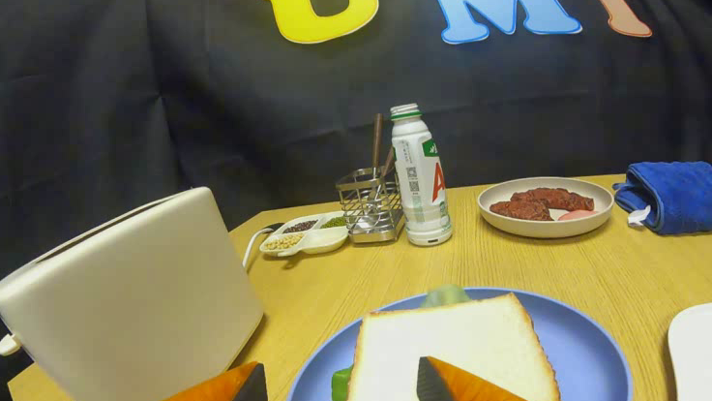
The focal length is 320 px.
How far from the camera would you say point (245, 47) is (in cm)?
76.5

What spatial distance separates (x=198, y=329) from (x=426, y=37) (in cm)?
75.3

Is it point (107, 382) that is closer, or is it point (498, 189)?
point (107, 382)

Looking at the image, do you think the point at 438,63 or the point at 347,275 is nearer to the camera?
the point at 347,275

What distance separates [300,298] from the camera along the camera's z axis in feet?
1.133

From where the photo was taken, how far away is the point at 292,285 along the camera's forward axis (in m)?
0.384

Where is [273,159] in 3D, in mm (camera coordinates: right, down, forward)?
(-223, -133, 839)

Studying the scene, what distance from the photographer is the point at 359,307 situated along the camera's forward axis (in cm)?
30.3

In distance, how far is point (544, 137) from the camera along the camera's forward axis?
0.604 m

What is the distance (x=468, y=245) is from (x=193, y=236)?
31.4 cm

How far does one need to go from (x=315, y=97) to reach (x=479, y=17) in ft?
1.518

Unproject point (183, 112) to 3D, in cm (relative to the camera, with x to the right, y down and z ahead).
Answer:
(-54.6, -34.4, 88.4)

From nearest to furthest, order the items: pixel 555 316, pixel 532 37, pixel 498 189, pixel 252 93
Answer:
pixel 555 316
pixel 498 189
pixel 532 37
pixel 252 93

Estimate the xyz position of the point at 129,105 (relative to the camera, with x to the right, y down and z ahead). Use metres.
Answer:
(-0.704, -0.380, 0.776)

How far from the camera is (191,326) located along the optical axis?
200 millimetres

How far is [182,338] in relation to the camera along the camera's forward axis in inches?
7.43

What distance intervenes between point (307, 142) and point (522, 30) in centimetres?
62.7

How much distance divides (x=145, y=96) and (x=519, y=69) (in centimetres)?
107.2

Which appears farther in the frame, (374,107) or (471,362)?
(374,107)

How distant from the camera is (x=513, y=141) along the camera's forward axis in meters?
0.634

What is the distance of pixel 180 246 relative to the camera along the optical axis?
0.212 meters

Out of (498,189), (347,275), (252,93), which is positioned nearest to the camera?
(347,275)

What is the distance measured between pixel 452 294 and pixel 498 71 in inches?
23.92
